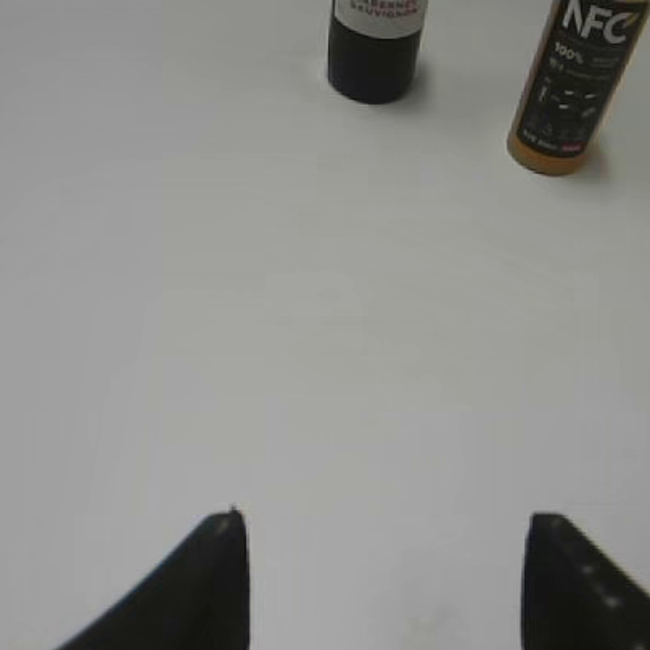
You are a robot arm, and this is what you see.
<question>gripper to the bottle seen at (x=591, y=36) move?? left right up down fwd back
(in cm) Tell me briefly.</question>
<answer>It needs 11.5 cm right, 8.8 cm up and 37.2 cm forward.</answer>
